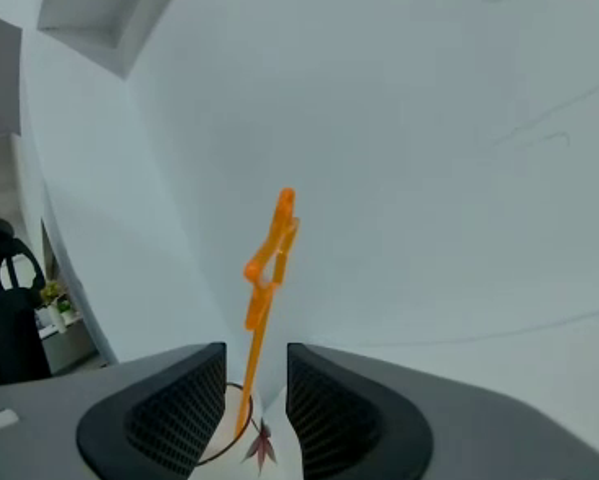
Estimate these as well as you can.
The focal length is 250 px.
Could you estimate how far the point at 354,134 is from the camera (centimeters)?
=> 22.3 cm.
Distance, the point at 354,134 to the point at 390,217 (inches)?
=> 3.4 in.
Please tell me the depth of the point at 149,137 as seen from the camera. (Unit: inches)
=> 14.6 in.
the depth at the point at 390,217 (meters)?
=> 0.236 m.
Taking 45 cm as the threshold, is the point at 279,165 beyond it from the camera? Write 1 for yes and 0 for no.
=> 0
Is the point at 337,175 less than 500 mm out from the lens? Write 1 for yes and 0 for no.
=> 1
